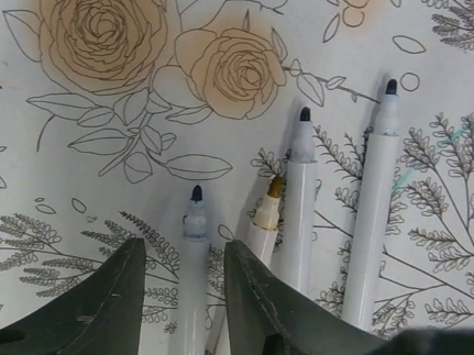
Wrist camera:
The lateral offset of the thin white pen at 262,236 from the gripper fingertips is 1.0 inches right.
